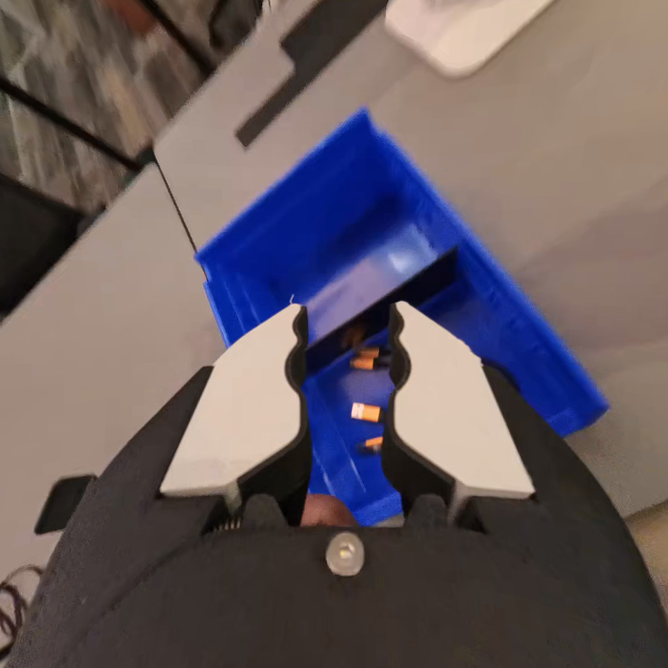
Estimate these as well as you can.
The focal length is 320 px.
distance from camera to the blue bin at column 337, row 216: 34.8 centimetres
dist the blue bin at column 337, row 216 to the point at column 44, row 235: 89.0 centimetres
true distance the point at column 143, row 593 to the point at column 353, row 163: 32.4 centimetres
